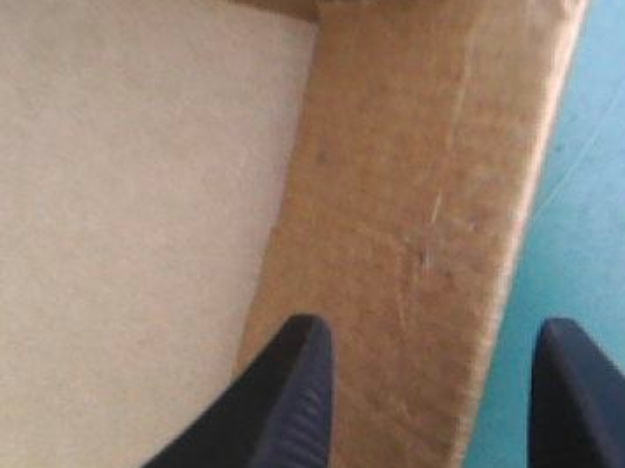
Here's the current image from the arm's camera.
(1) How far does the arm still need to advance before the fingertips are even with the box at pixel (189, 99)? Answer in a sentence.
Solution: To be level with the box, the gripper must still advance 13.5 cm.
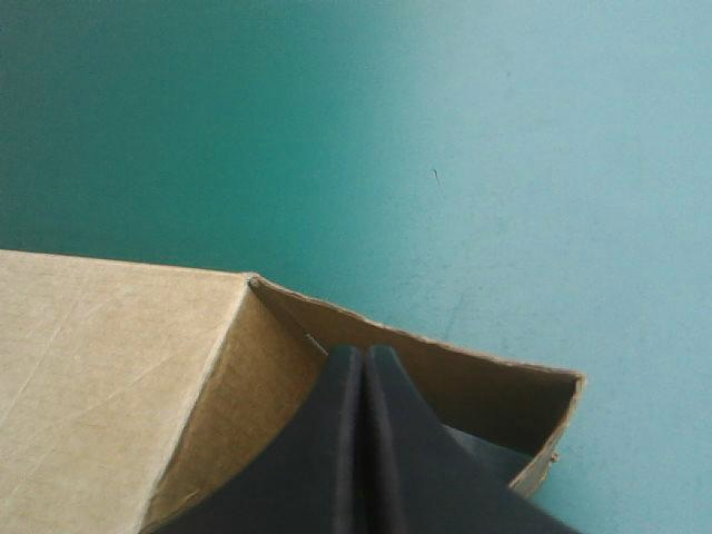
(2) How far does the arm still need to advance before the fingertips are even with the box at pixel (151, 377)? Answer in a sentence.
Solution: To be level with the box, the gripper must still advance 3.7 cm.
